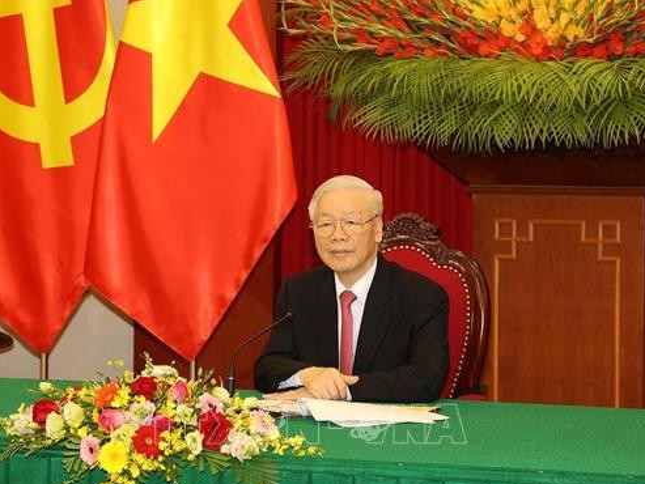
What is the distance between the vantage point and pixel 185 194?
495cm

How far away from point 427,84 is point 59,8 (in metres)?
2.26

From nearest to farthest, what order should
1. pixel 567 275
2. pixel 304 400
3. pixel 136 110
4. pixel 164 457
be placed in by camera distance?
1. pixel 164 457
2. pixel 304 400
3. pixel 567 275
4. pixel 136 110

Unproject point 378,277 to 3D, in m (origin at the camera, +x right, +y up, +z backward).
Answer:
(0.14, -0.09, -3.57)

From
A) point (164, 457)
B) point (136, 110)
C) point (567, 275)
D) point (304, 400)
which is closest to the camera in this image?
point (164, 457)

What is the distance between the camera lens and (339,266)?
11.5ft

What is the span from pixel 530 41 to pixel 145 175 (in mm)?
2041

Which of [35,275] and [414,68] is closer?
[414,68]

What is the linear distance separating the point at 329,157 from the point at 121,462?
143 inches

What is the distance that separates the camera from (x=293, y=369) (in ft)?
11.1

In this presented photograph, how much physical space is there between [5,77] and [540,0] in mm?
2488

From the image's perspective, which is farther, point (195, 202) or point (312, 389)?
point (195, 202)

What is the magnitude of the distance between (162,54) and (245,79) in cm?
30

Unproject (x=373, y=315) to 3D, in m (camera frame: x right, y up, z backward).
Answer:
(0.13, -0.18, -3.51)

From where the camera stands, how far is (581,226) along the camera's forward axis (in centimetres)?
405

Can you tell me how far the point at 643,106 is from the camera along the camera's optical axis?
3.31 meters

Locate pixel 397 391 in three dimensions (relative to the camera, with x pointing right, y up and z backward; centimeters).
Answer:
(17, -34, -323)

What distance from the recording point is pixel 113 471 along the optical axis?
97.2 inches

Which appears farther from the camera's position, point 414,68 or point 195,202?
point 195,202

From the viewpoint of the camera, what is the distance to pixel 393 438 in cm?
277

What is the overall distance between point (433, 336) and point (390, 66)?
2.18 feet

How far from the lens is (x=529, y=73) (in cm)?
319

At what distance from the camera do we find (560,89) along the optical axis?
10.5ft
